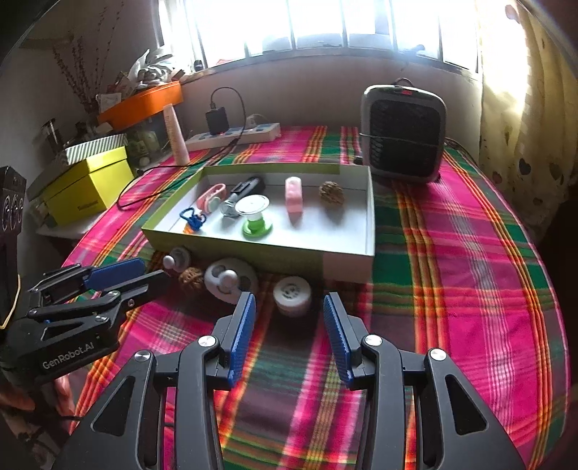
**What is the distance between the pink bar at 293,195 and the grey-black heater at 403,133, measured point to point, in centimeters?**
16.3cm

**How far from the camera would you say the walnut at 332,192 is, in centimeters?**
23.1cm

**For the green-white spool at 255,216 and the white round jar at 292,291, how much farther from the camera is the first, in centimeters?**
6.3cm

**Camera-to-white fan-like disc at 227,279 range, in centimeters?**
16.6cm

